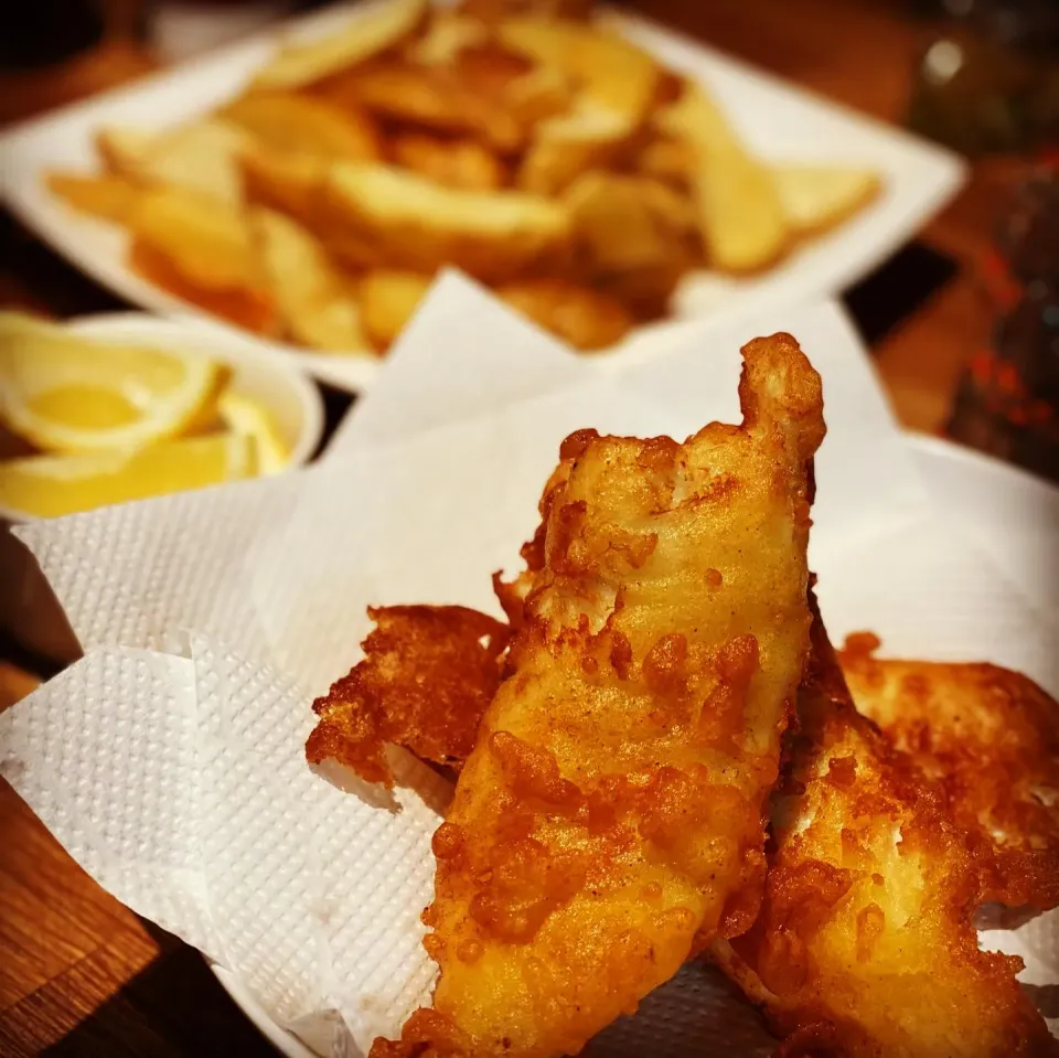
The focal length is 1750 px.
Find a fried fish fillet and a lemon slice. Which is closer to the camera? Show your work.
Fried fish fillet: pixel (412, 690), depth ≈ 35.0 cm
Lemon slice: pixel (255, 429), depth ≈ 44.7 cm
Depths: 35.0 < 44.7
Answer: fried fish fillet
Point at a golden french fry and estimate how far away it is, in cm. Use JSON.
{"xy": [442, 222], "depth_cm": 51.2}
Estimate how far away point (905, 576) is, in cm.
42.2
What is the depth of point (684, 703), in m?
0.320
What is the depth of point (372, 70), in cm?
59.5
